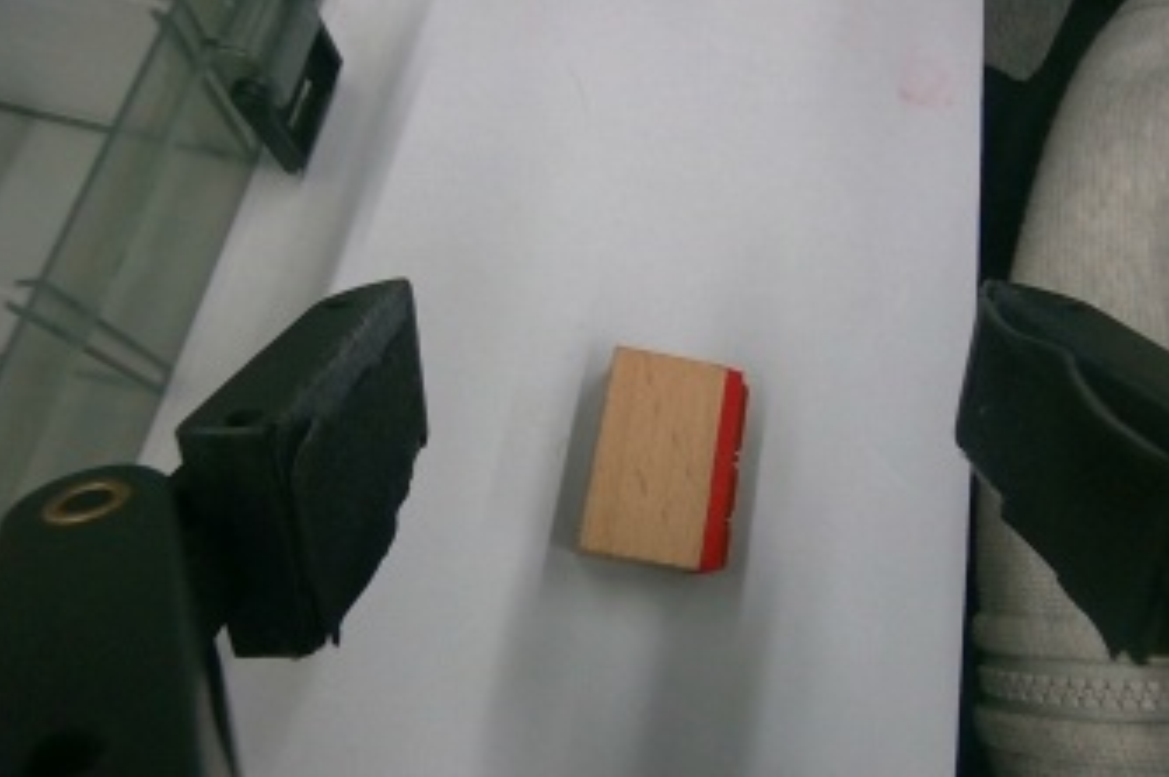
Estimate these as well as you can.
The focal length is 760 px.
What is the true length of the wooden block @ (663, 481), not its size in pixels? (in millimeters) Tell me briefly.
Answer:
The overall length of the wooden block @ (663, 481) works out to 35 mm.
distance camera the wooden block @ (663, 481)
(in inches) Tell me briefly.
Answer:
The wooden block @ (663, 481) lies at roughly 5.0 in from the camera.
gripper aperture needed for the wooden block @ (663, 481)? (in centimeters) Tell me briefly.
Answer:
To fit around the wooden block @ (663, 481), the fingers should spread 2.5 cm.
